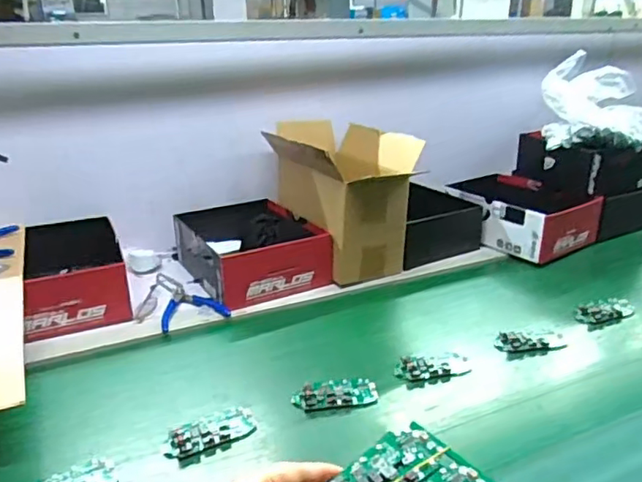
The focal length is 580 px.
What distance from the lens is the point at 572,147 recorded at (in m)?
1.028

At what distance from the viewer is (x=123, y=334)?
80.9cm

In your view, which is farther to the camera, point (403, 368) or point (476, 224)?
point (476, 224)

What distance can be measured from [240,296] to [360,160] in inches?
12.63

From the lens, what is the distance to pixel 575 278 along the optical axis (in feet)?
3.256

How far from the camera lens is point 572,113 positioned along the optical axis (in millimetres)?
1077

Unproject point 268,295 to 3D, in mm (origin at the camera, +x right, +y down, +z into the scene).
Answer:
(-79, 82, 870)

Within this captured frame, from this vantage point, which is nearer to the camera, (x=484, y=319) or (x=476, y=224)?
(x=484, y=319)

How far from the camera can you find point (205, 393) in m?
0.684

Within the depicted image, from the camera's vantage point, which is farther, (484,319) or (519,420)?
(484,319)

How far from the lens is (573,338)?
0.789 m

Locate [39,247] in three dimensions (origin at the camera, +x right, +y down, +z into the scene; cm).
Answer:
(-48.3, 1.1, 99.6)

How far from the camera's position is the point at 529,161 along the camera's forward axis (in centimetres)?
113.7

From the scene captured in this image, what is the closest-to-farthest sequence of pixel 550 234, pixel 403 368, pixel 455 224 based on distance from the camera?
pixel 403 368
pixel 550 234
pixel 455 224

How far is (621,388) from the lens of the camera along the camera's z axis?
674mm

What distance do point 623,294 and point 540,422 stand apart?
1.459 ft

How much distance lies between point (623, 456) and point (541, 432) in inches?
3.17

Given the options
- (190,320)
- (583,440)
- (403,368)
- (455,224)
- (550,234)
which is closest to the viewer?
(583,440)

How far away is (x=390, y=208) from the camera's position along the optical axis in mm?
901

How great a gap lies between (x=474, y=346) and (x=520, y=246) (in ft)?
0.982

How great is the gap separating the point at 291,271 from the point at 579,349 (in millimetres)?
420

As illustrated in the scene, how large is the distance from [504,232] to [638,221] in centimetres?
28.2

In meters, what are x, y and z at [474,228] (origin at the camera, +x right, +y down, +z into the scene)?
(0.283, -0.023, 1.056)
